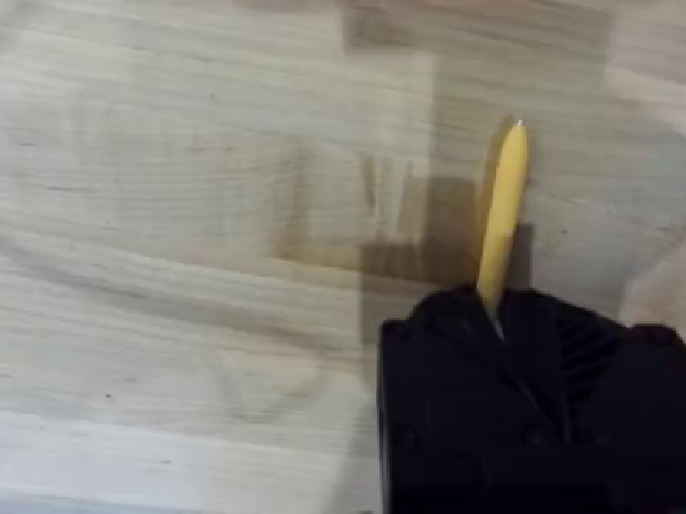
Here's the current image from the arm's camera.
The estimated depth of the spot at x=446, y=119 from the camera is 7.1 inches.
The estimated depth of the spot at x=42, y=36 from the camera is 6.8 inches.
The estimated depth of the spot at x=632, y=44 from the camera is 6.7 inches.
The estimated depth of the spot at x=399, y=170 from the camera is 7.4 inches.
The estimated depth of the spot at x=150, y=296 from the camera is 8.2 inches.
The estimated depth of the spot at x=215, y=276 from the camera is 8.0 inches.
